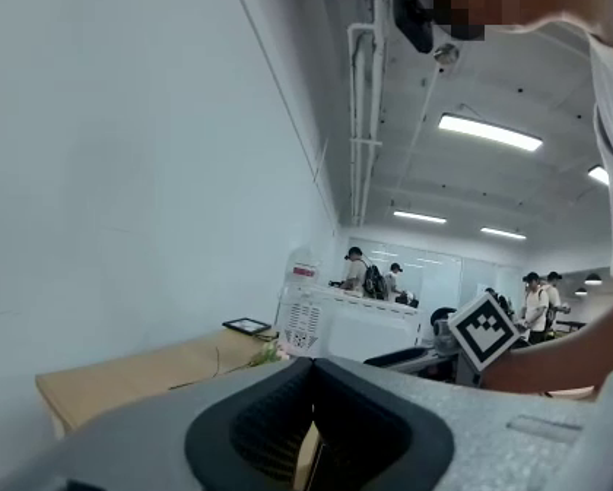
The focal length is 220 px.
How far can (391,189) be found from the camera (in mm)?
5193

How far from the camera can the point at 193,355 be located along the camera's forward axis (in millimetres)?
576

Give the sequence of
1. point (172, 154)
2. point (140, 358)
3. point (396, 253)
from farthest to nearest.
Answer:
point (396, 253), point (172, 154), point (140, 358)

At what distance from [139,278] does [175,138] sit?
466 mm

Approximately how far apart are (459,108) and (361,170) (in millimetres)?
1693

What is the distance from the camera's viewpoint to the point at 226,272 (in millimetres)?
1092

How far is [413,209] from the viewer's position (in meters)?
5.106

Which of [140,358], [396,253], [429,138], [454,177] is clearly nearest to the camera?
[140,358]

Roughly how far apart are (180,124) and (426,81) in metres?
3.018

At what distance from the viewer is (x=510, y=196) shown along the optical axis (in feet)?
13.176

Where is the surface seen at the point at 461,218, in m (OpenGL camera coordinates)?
(3.941, 0.710, -4.892)

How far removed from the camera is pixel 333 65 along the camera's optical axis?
2237mm

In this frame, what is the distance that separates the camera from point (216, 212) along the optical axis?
3.055 feet

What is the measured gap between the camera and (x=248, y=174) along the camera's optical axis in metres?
1.134

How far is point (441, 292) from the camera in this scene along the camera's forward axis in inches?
188.15

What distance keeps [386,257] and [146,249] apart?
510.4 cm

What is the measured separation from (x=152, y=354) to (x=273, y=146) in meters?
1.276

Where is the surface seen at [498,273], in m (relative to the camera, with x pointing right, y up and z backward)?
(4.958, -0.708, -4.586)

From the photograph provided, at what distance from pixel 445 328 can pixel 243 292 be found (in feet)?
3.971

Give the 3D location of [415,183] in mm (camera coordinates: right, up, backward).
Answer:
(2576, 1491, -4830)

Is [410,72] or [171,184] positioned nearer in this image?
[171,184]

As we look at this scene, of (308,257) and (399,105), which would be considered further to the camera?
(399,105)

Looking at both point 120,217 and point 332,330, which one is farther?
point 332,330
